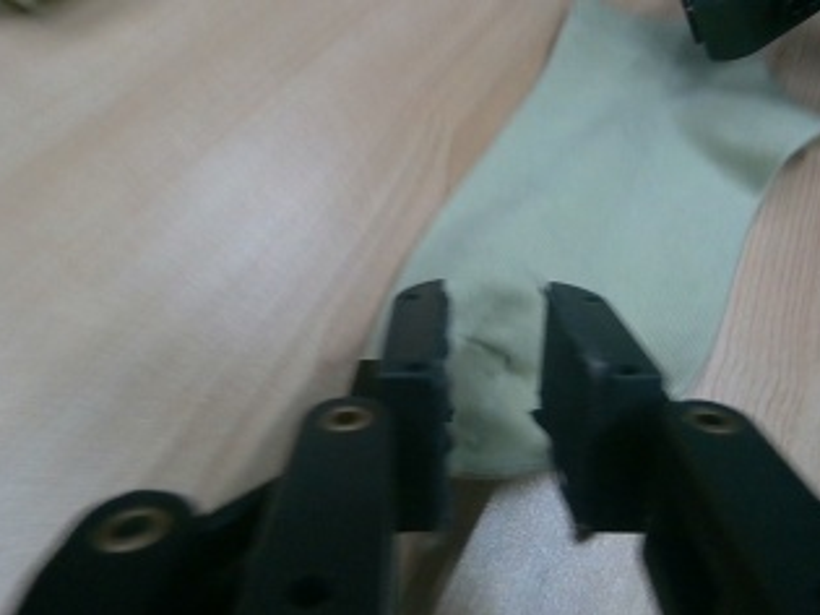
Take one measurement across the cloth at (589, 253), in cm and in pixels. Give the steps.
Actual span ≈ 7.6 cm
Edges: (470, 176), (714, 335)
Span in pixels = √((714 - 470)² + (335 - 176)²) = 291 px
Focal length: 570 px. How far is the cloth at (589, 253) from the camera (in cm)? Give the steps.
Distance = focal length · actual span / span in pixels = 570 · 7.6 / 291 = 14.9 cm
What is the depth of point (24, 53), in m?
0.141
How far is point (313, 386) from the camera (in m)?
0.115
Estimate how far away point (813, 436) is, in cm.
13.6
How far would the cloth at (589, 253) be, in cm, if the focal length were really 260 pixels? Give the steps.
Distance = focal length · actual span / span in pixels = 260 · 7.6 / 291 = 6.8 cm
